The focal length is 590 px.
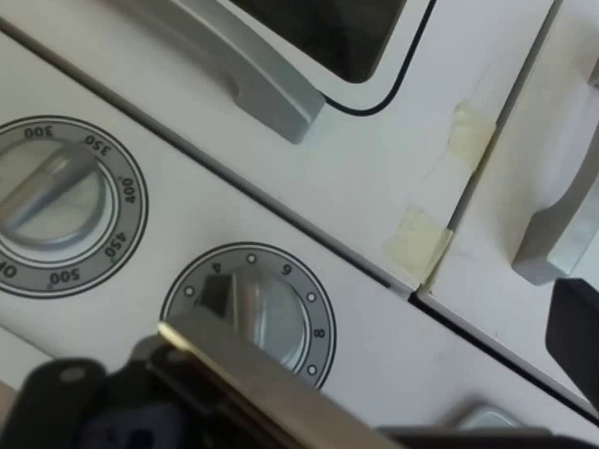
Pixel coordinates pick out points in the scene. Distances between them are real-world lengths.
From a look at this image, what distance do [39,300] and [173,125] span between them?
0.223 ft

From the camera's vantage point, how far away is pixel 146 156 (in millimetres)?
188

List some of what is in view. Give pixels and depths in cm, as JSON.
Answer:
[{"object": "dial", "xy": [281, 316], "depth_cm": 18.6}]

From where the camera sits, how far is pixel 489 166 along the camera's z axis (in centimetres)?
22.6

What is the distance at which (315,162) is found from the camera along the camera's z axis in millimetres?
205

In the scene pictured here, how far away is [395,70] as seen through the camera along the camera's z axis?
0.225 metres

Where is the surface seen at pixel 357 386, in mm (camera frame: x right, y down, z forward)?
(18, 52, 191)

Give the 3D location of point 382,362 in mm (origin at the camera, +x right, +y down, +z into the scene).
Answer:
(27, 45, 196)

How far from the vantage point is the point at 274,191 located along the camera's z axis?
19.8 cm

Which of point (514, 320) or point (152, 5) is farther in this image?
point (514, 320)

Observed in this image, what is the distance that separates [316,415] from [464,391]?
0.427 feet

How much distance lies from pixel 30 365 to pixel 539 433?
5.02 inches

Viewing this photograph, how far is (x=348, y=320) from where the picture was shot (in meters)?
0.196

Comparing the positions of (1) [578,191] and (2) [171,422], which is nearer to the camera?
(2) [171,422]

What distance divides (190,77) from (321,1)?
0.097 meters

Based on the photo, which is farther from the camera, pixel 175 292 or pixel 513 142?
pixel 513 142

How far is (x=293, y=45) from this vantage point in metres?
0.234

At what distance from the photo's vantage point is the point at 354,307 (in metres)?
0.198
